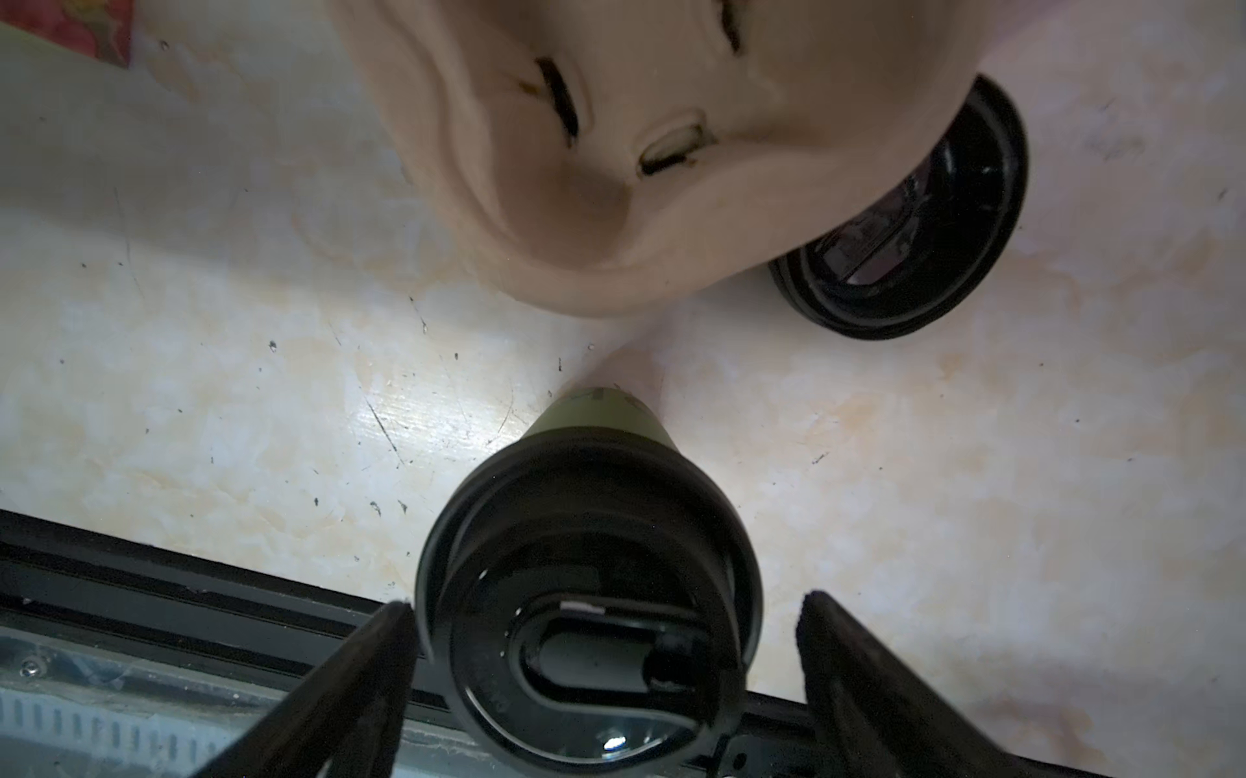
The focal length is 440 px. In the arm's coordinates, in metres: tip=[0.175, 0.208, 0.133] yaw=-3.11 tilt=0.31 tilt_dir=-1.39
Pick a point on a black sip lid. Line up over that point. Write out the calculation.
Black sip lid: at (585, 606)
Going straight down, the gripper lands at: (601, 611)
Error right in the image ≈ -0.004 m
Error up in the image ≈ 0.000 m
Image right, in the arm's axes = (cos(yaw), sin(yaw)) = (cos(-3.11), sin(-3.11)) = (-1.000, -0.032)
Image up, in the arm's axes = (-sin(yaw), cos(yaw)) = (0.032, -1.000)
Move = error right * image right + error up * image up = -0.004 * (-1.000, -0.032) + 0.000 * (0.032, -1.000) = (0.004, 0.000) m
Target = tip + move = (0.175, 0.208) + (0.004, 0.000) = (0.179, 0.208) m
Distance to move = sqrt(0.004^2 + 0.000^2) = 0.004 m
Lined up before the move (within 0.02 m)? 0.004 < 0.02, so yes
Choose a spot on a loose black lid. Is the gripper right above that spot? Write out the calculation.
Loose black lid: at (931, 227)
Going straight down, the gripper lands at: (601, 611)
Error right in the image ≈ 0.135 m
Error up in the image ≈ 0.089 m
Image right, in the arm's axes = (cos(yaw), sin(yaw)) = (cos(-3.11), sin(-3.11)) = (-1.000, -0.032)
Image up, in the arm's axes = (-sin(yaw), cos(yaw)) = (0.032, -1.000)
Move = error right * image right + error up * image up = 0.135 * (-1.000, -0.032) + 0.089 * (0.032, -1.000) = (-0.132, -0.093) m
Target = tip + move = (0.175, 0.208) + (-0.132, -0.093) = (0.043, 0.115) m
Distance to move = sqrt((-0.132)^2 + (-0.093)^2) = 0.161 m
Lined up (within 0.02 m)? 0.161 >= 0.02, so no
